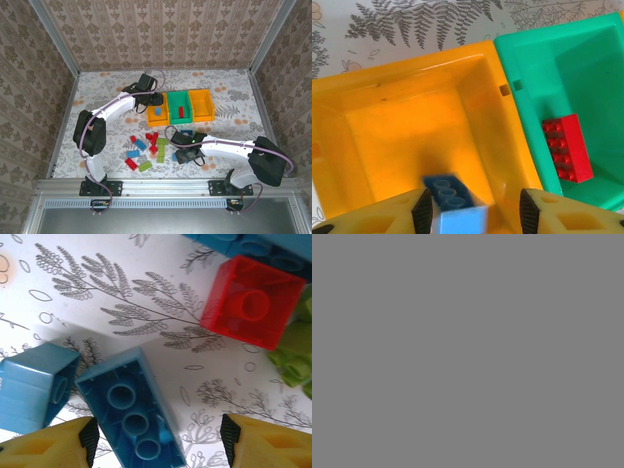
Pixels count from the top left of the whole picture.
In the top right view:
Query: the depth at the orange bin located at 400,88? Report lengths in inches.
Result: 6.2 in
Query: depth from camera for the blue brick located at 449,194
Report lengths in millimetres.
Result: 154 mm
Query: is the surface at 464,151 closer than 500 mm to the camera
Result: Yes
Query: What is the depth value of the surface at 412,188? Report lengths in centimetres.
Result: 19.4 cm
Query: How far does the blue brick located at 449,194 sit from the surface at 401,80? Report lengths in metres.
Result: 0.083 m
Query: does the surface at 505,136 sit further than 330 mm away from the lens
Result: No
